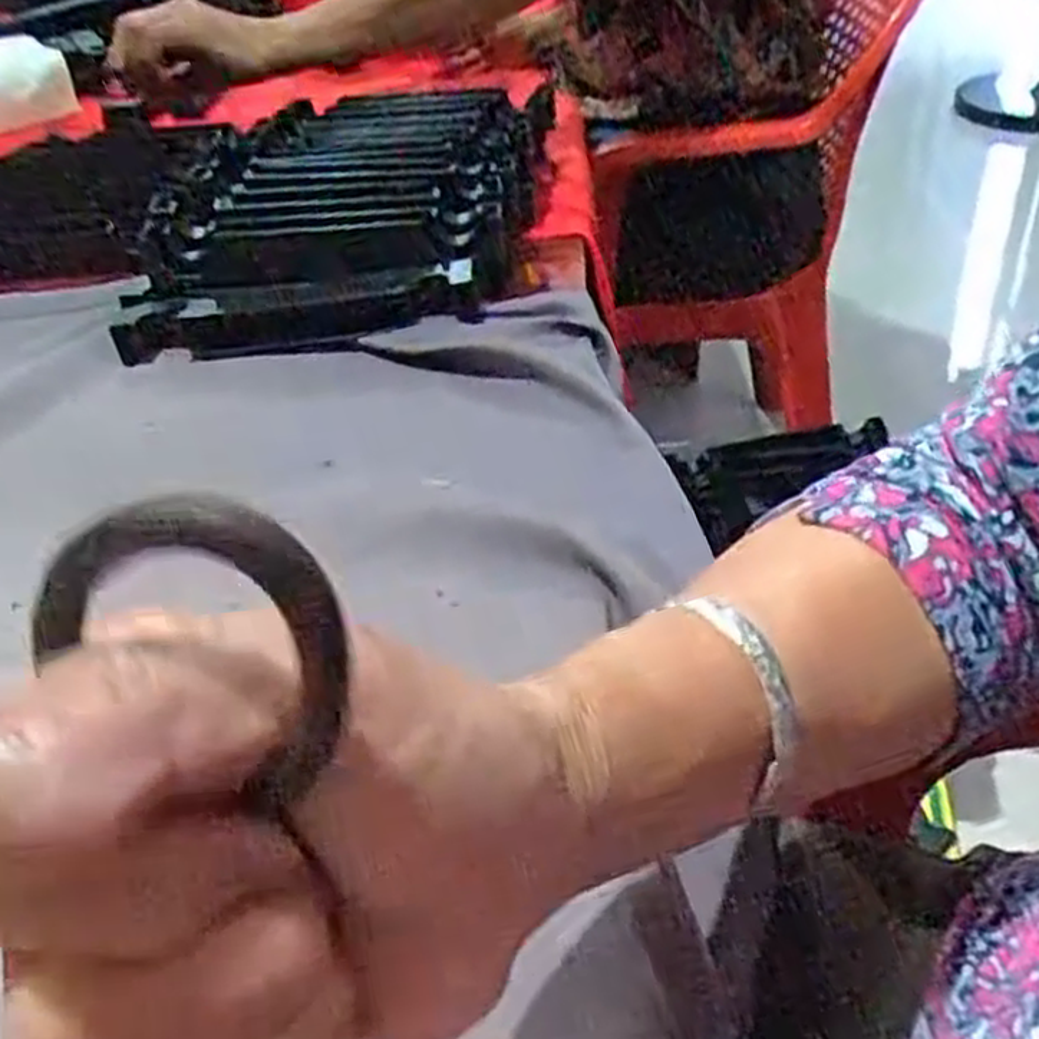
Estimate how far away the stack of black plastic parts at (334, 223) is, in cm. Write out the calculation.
Edges: (139, 237), (541, 196)
Real size ≈ 25.3 cm
Apparent size = √((541 - 139)² + (237 - 196)²) = 404 px
Focal length ≈ 1040 px
Depth = focal length · real size / apparent size = 1040 · 25.3 / 404 = 65.1 cm
